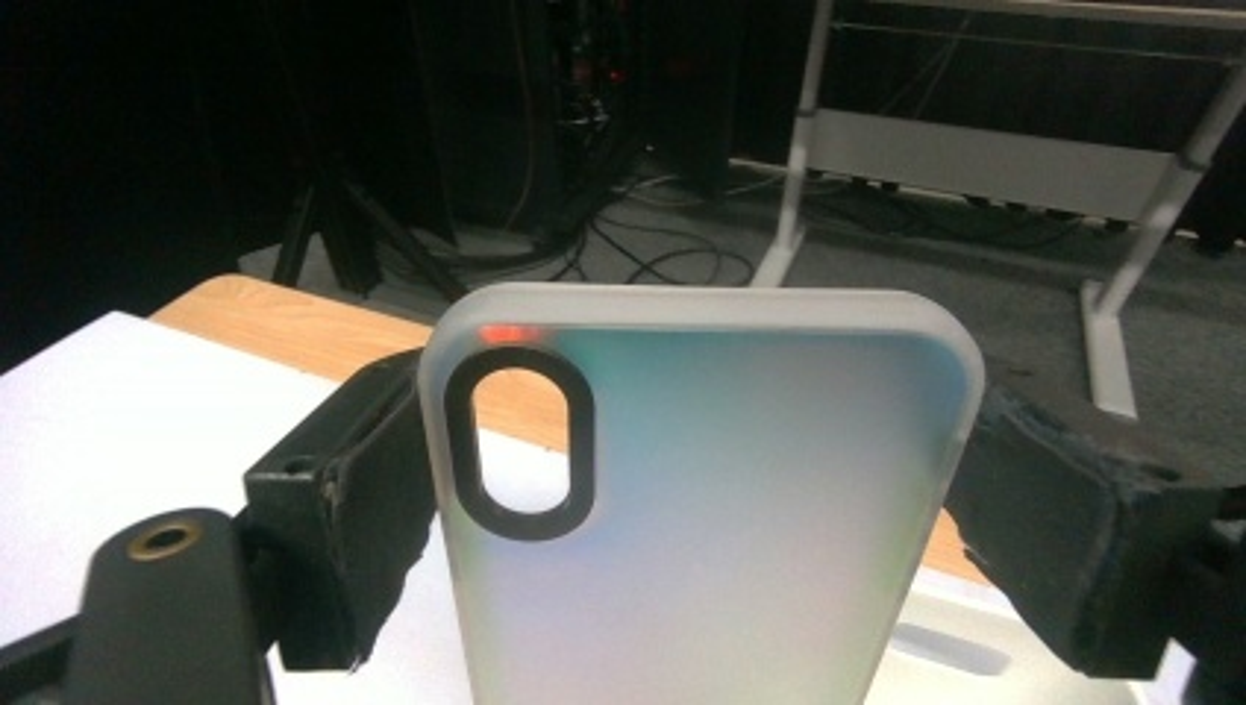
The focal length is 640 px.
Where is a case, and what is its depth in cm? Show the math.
Pixel: (697, 586)
Edges: (439, 494), (941, 494)
Size in the image = 941 - 439 = 502 px
Physical size ≈ 6.4 cm
Depth = focal length × physical size / size in the image = 640 × 6.4 / 502 = 8.2 cm
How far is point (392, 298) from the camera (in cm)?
159.3
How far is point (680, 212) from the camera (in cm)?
189.4
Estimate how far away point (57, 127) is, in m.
1.00
